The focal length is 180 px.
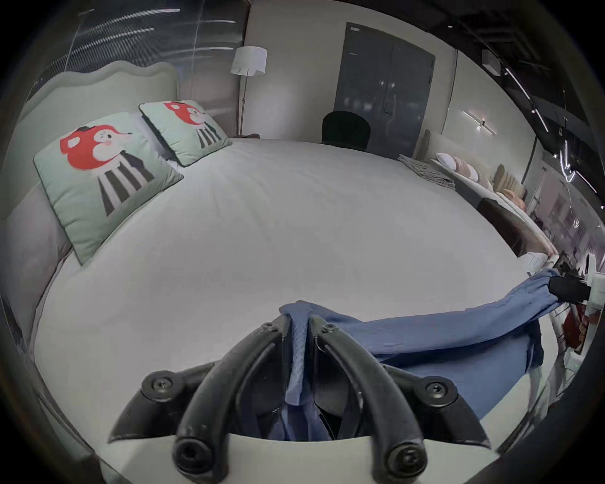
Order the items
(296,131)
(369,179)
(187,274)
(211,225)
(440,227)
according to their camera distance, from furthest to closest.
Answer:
(296,131)
(369,179)
(440,227)
(211,225)
(187,274)

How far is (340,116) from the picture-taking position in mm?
1485

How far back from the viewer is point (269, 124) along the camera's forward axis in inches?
83.94

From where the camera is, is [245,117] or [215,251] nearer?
[215,251]

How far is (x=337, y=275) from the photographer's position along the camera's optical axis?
26.6 centimetres

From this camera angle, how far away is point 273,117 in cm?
207.1

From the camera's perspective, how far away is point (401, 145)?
2.322m

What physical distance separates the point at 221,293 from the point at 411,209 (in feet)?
1.794

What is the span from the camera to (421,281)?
0.270 meters

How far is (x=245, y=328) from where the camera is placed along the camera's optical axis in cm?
18.8

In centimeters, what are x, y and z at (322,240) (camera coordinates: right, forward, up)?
(3.5, 32.3, 0.2)

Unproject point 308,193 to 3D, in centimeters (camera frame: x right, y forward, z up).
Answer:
(1.3, 45.8, 12.4)

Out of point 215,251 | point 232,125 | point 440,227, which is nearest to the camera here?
point 215,251

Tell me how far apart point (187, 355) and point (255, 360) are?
162 mm

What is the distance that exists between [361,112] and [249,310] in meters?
2.821

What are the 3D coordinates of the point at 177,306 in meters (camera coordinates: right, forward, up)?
(-0.167, 0.190, -0.087)

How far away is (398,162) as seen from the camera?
1044 millimetres

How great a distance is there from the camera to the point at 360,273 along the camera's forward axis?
0.273 meters

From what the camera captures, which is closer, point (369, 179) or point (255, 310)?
point (255, 310)

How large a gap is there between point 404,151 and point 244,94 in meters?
2.559

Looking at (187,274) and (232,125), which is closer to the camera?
(187,274)

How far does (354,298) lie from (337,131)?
174.3cm

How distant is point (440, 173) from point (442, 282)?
1.044m
